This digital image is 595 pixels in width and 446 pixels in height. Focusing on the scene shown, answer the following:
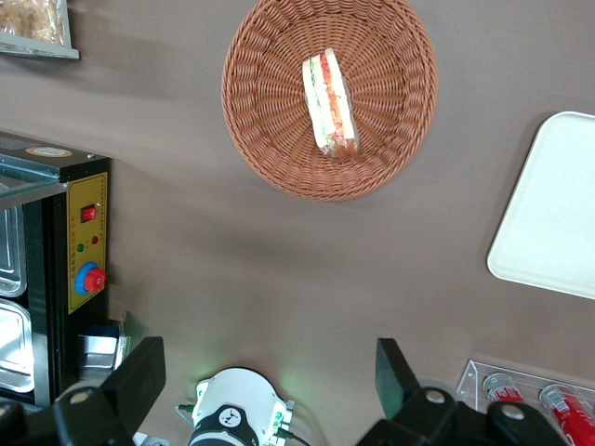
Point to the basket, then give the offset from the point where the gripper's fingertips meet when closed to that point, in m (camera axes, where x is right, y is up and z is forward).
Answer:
[271, 140], offset (-0.033, 0.188, 0.397)

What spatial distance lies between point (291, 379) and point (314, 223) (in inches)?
13.09

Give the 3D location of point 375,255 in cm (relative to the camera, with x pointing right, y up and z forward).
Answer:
(12.7, -4.7, 60.9)

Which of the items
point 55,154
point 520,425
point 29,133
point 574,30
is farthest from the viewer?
point 29,133

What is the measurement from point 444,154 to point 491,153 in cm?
6.6

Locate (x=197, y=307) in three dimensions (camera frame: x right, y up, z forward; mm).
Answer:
(-196, -152, 690)

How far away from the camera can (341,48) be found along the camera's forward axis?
0.51 meters

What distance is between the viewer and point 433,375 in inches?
26.44

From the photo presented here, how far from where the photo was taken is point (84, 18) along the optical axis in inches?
21.45

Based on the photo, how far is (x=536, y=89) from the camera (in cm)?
49.7

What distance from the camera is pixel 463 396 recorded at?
2.207ft

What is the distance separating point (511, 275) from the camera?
58.8cm

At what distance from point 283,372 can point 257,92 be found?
520 mm

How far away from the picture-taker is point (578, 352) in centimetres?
61.8

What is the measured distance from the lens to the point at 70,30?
21.77 inches

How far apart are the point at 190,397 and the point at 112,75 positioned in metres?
0.64

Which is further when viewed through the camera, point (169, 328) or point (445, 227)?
point (169, 328)

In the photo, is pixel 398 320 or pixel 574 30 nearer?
pixel 574 30
